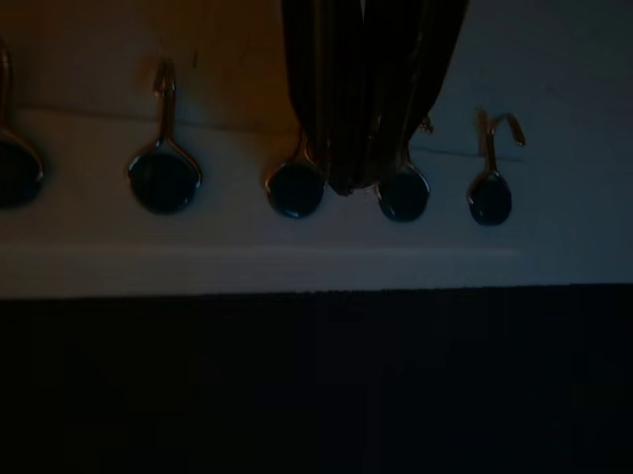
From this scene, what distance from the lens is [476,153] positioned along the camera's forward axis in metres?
0.160

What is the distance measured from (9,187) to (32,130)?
0.058 ft

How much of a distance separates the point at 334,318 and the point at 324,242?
0.030 meters

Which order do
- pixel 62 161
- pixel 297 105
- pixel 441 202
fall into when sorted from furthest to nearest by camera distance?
pixel 441 202, pixel 62 161, pixel 297 105

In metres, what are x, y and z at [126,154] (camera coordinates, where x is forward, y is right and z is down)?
(0.119, -0.058, -0.027)

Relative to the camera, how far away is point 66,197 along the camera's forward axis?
0.120 m

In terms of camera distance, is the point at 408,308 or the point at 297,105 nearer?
the point at 297,105

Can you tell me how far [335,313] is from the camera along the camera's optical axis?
15.4cm

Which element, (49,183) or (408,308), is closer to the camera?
(49,183)

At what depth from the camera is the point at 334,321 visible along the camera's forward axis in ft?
0.505

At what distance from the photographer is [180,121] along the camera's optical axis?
12.2 cm

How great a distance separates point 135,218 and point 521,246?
16.3cm

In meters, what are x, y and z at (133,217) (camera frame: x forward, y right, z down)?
(0.126, -0.059, -0.008)

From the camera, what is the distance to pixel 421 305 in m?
0.165

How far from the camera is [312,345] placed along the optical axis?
0.498 ft

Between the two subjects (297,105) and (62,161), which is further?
(62,161)

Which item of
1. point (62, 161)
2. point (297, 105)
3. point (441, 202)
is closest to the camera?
point (297, 105)

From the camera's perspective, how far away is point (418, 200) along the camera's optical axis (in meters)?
0.156

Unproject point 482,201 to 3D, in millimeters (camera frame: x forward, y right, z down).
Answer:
(166, 70, -18)

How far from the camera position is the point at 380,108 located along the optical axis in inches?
2.82

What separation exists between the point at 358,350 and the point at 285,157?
0.082 m

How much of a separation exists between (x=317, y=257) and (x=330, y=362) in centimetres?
4.3

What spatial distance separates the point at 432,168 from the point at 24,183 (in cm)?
14.1
